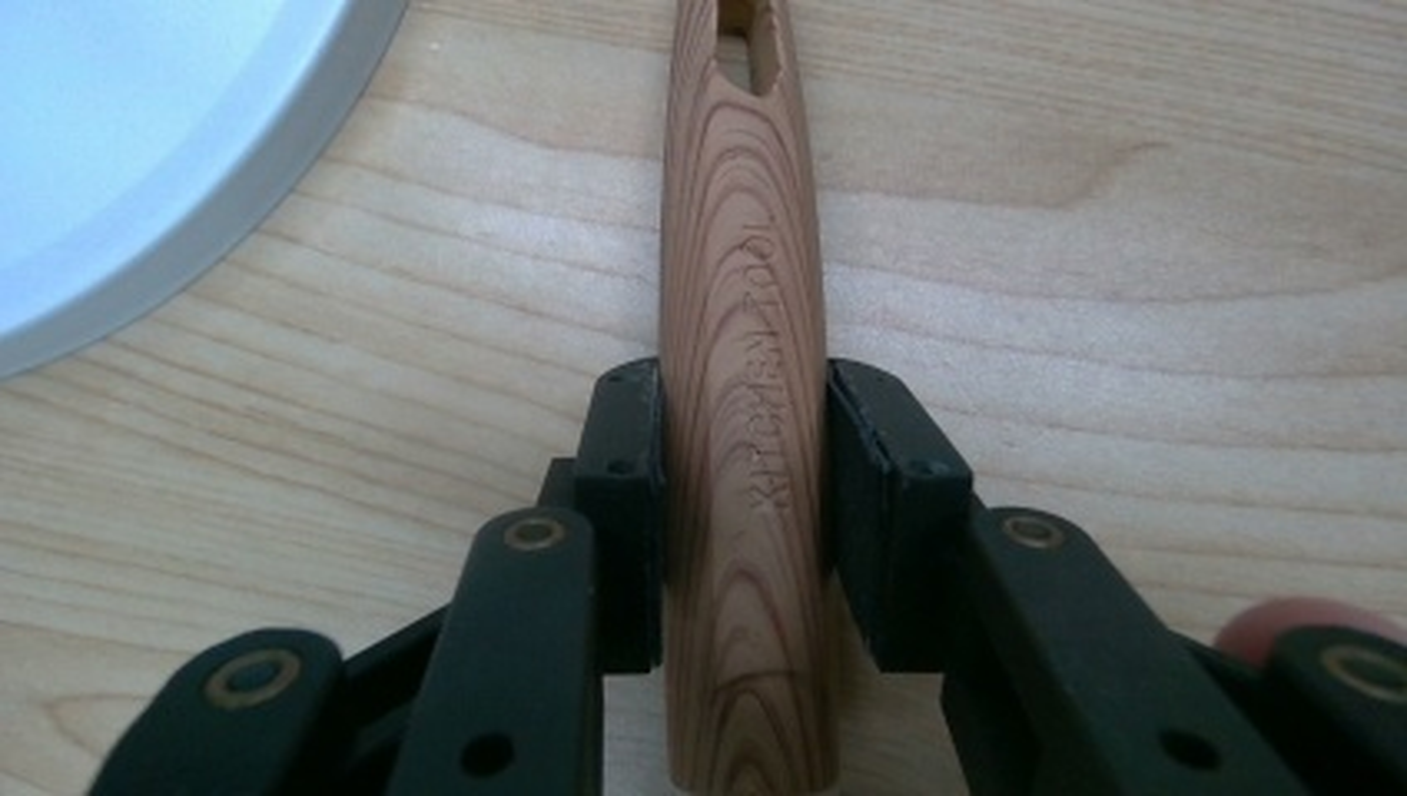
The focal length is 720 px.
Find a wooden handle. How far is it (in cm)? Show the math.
Location: (741, 283)
Edge pixels: (668, 398), (821, 394)
Size in pixels = sqrt((821 - 668)**2 + (398 - 394)**2) = 153 px
True size ~ 1.9 cm
Depth = focal length * true size / size in pixels = 720 * 1.9 / 153 = 8.9 cm
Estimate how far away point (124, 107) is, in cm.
11.8
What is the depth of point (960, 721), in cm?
7.4
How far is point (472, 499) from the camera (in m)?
0.116
